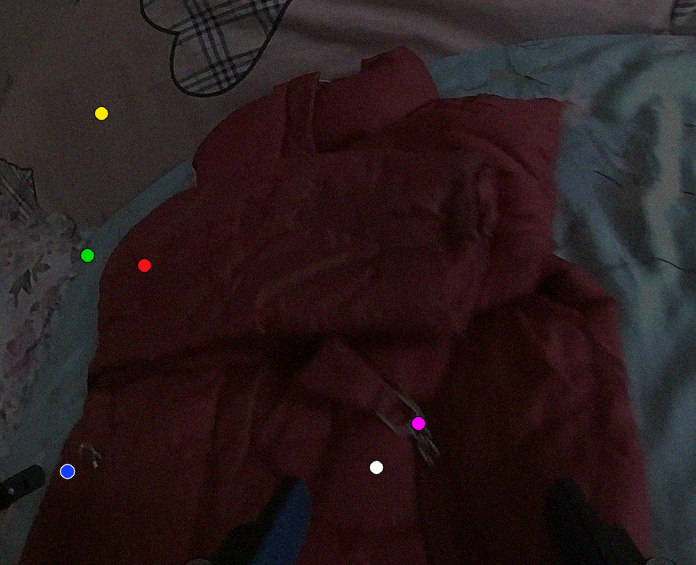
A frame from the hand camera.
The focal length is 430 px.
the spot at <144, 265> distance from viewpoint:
34.9 cm.
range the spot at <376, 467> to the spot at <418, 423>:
3.0 cm.
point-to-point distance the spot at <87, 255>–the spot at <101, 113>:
26.6 cm.
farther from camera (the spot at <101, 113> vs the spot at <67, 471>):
The spot at <101, 113>.
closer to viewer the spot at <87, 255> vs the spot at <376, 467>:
The spot at <376, 467>.
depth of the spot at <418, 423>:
19.3 cm.
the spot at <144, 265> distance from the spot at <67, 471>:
21.1 cm.
